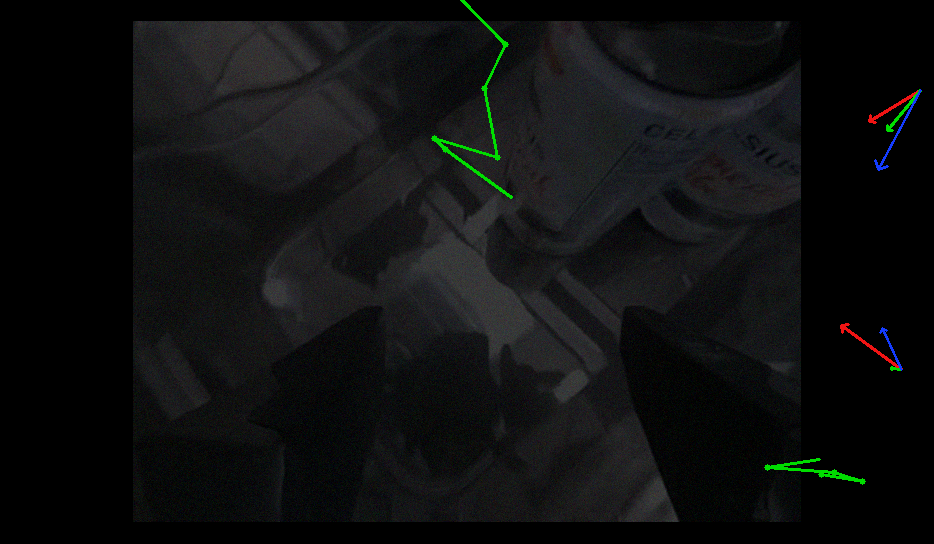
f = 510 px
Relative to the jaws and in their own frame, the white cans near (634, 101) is 2.8 cm right, 4.6 cm up and 1.6 cm forward.
